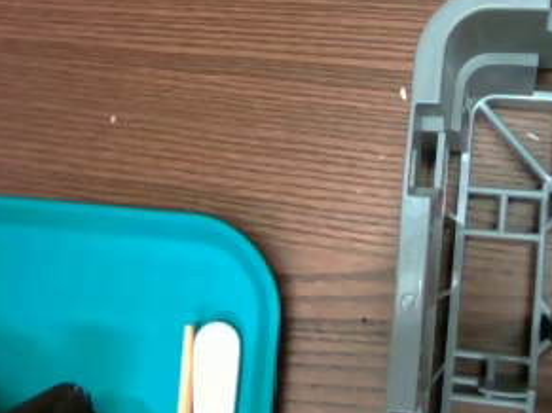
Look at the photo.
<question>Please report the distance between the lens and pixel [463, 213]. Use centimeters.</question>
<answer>26.7 cm</answer>
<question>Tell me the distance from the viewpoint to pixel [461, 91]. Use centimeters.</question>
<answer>22.3 cm</answer>
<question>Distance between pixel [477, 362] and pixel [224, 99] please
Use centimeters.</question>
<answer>17.9 cm</answer>
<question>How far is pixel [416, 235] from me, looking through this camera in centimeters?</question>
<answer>18.4 cm</answer>
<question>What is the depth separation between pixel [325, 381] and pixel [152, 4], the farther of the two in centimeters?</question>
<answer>4.9 cm</answer>
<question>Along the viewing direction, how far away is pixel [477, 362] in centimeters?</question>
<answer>26.8 cm</answer>
